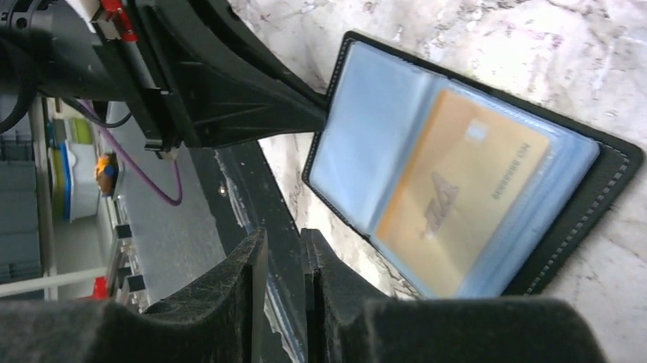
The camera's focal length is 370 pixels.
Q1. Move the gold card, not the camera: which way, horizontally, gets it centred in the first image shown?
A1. Left.

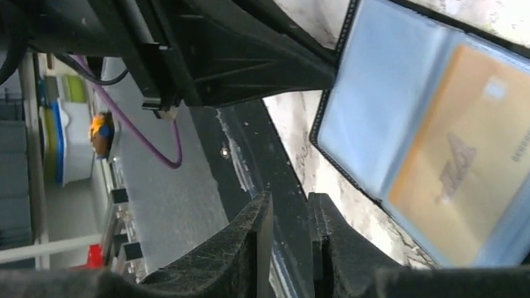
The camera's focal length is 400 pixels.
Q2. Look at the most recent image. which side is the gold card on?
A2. Right.

